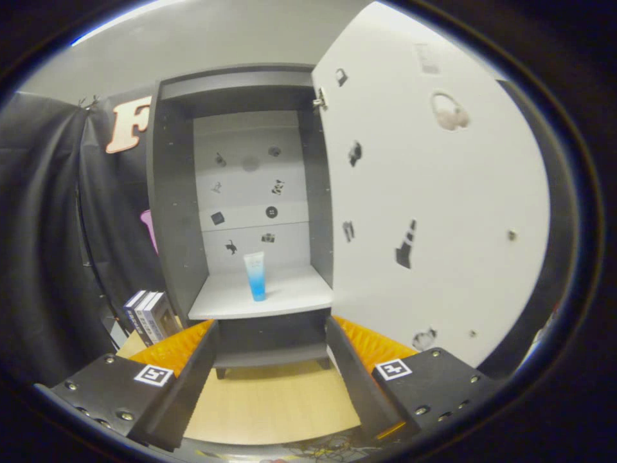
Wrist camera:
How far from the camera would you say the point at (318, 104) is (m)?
around 0.361 meters
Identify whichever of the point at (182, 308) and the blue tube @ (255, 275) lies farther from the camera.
the blue tube @ (255, 275)
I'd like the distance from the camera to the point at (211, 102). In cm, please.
around 40.5 centimeters
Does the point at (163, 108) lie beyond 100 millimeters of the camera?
yes
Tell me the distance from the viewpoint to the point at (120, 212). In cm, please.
around 58.4 centimeters
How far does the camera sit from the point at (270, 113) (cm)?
around 60.7 centimeters
